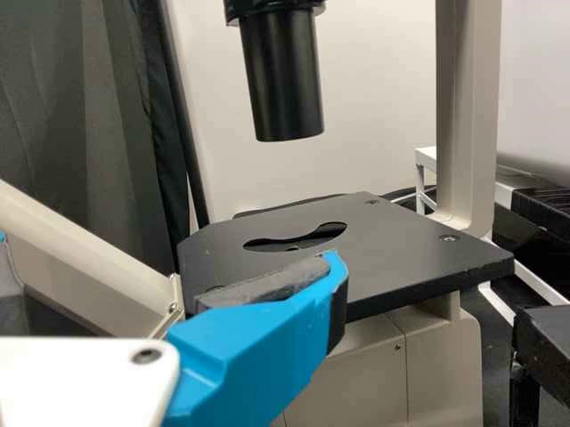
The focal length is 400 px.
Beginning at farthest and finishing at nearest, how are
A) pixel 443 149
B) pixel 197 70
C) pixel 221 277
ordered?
1. pixel 197 70
2. pixel 443 149
3. pixel 221 277

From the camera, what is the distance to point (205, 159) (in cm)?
85.3

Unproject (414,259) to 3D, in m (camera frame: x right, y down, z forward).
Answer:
(0.078, 0.029, 0.236)

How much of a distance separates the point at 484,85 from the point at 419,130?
0.598 metres

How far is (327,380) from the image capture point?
251mm

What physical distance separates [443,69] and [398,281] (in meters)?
0.158

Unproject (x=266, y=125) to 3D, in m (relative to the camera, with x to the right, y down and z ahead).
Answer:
(-0.009, -0.052, 0.246)

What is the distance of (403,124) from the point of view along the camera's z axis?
82.7 centimetres

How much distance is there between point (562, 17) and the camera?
0.296 m

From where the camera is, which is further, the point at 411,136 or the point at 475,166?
the point at 411,136

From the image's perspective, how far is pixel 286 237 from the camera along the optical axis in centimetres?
28.8

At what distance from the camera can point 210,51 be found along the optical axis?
77.7 centimetres

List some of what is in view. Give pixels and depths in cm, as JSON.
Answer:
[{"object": "stage", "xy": [410, 250], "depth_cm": 24.6}]

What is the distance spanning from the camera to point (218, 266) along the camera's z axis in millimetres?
260

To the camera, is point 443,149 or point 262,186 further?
point 262,186

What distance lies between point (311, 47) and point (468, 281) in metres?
0.160

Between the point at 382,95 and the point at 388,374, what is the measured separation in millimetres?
656

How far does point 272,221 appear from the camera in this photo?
324 mm
